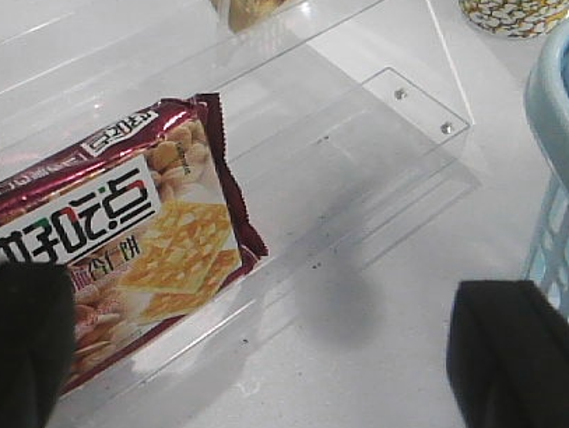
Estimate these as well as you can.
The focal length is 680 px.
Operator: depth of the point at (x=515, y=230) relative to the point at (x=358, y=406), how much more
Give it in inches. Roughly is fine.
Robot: 3
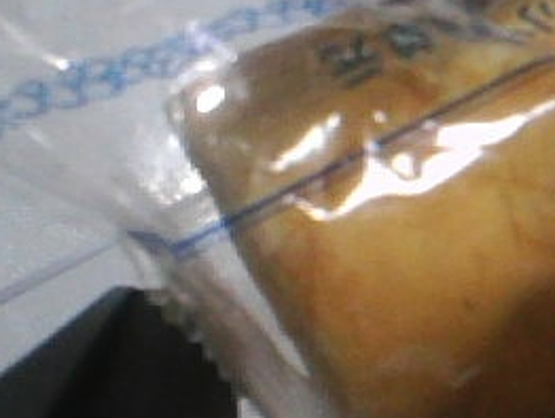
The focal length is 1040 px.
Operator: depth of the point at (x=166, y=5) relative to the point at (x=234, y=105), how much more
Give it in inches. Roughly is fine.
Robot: 8
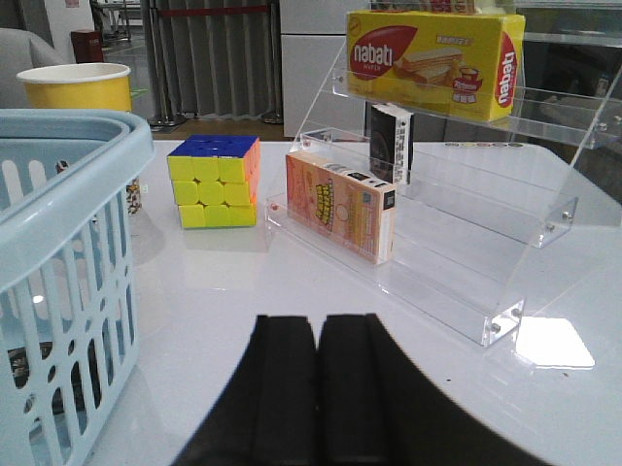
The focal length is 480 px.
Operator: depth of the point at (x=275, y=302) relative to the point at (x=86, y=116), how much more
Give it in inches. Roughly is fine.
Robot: 5
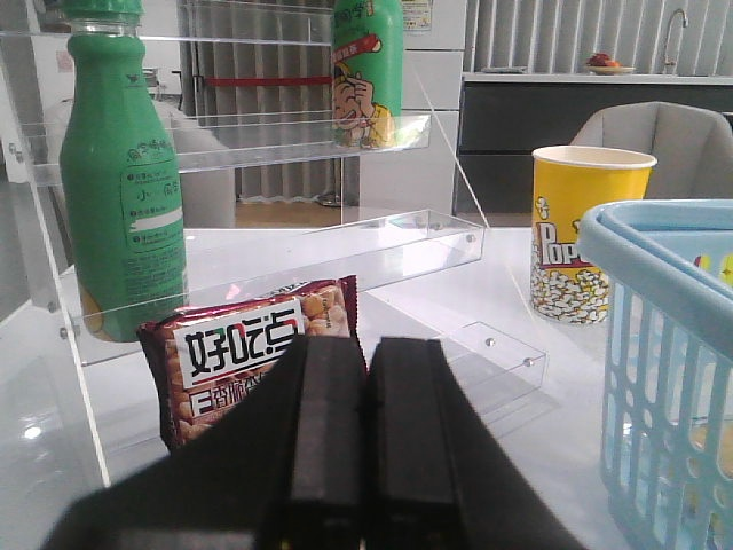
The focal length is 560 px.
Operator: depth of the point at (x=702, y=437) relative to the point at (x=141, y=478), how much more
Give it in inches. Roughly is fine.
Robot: 7
